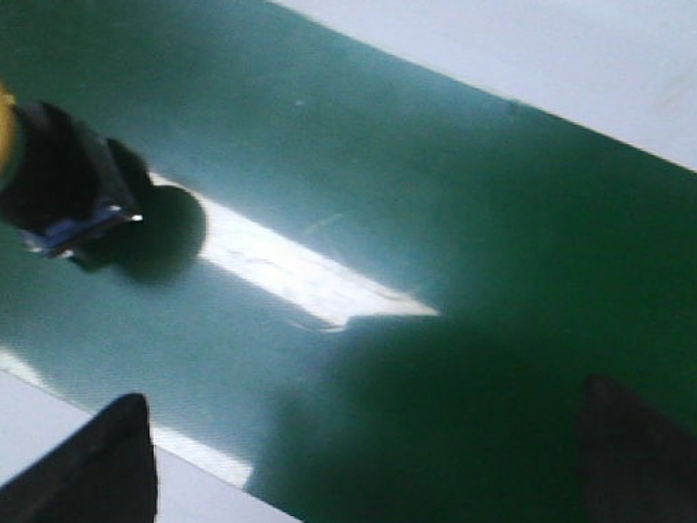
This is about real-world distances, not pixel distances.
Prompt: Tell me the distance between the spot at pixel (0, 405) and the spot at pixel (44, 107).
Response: roughly 163 mm

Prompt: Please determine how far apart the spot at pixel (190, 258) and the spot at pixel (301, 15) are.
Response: roughly 87 mm

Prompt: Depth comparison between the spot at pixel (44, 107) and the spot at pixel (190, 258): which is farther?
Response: the spot at pixel (190, 258)

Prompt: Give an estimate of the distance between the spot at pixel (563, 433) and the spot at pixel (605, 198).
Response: roughly 73 mm

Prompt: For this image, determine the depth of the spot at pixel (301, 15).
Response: roughly 222 mm

